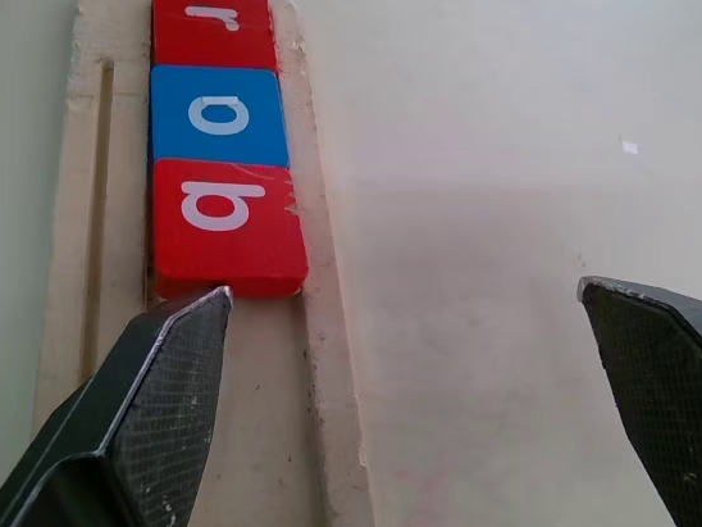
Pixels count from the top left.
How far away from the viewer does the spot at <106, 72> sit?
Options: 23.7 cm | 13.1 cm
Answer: 13.1 cm
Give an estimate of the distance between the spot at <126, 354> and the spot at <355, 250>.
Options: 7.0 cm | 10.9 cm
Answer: 7.0 cm
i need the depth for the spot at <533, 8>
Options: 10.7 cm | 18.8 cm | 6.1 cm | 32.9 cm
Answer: 18.8 cm
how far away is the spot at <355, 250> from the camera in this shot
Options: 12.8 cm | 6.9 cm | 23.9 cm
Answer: 12.8 cm
